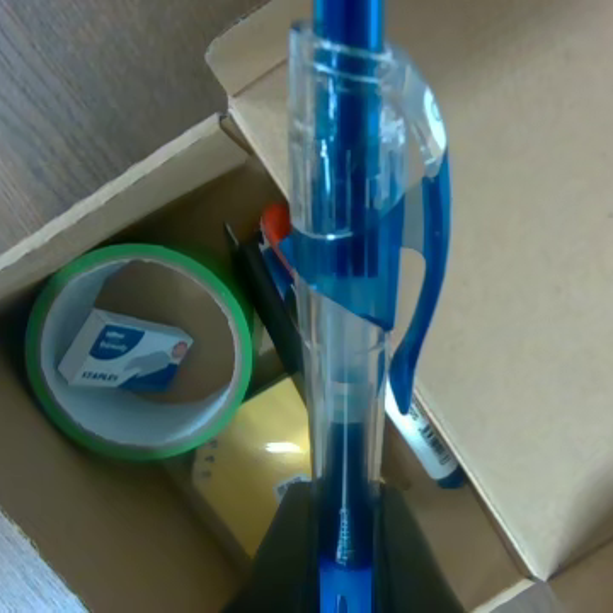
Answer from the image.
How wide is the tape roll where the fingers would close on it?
It measures about 8.9 centimeters.
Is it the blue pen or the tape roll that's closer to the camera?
The blue pen is closer.
